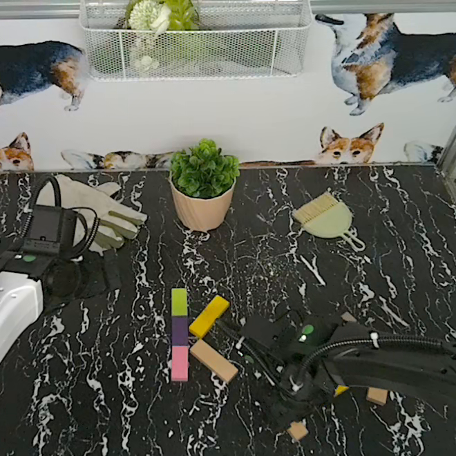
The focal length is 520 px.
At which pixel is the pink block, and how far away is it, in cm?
(179, 355), 93.3 cm
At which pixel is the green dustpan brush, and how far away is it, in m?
(329, 217), 1.145 m
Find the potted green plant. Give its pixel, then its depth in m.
(203, 178), 1.036 m
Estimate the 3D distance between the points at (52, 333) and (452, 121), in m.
1.00
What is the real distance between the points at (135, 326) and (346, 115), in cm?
66.2
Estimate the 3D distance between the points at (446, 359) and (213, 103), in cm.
76.2
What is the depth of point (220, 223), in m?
1.12
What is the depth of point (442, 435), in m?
0.85
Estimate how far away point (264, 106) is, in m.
1.15
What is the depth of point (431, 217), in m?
1.15
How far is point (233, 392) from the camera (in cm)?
89.7
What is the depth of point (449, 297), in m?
1.02
